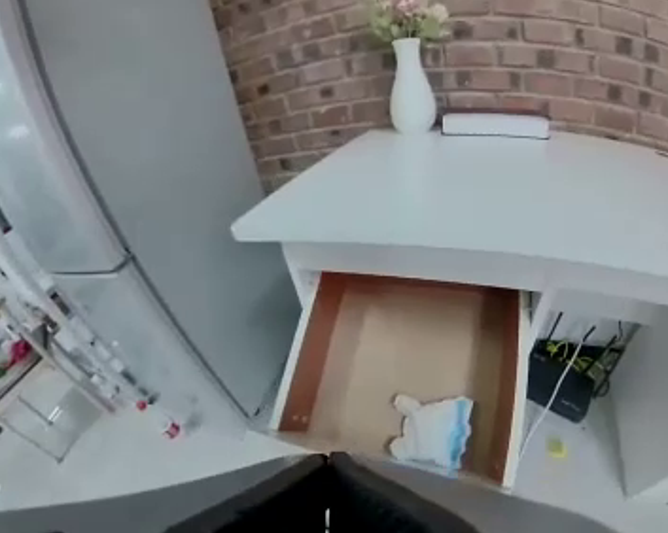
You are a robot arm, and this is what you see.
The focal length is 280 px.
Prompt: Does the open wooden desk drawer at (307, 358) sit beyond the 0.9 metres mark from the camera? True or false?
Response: False.

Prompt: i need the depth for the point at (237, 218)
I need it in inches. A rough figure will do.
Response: 34 inches.

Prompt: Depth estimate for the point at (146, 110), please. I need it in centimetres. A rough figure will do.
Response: 54 centimetres.

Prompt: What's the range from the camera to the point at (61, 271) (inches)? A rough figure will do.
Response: 23 inches.

